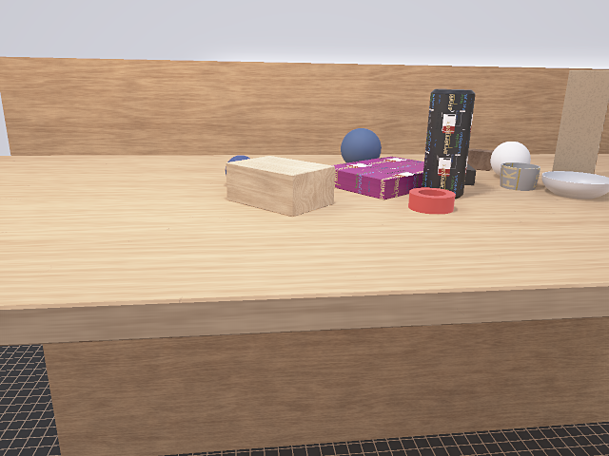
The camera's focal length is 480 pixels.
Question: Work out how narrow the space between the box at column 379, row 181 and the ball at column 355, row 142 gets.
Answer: 16 millimetres.

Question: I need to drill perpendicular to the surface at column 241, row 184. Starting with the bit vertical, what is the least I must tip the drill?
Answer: 90°.

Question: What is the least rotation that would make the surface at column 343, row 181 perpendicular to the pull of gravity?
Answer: 90°.

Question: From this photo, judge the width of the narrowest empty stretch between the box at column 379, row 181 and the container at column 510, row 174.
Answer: 65 millimetres.

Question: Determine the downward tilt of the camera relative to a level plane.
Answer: 18°.

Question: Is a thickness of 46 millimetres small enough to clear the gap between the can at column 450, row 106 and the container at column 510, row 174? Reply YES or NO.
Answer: YES.

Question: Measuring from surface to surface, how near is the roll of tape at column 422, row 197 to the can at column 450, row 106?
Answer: 21 millimetres.

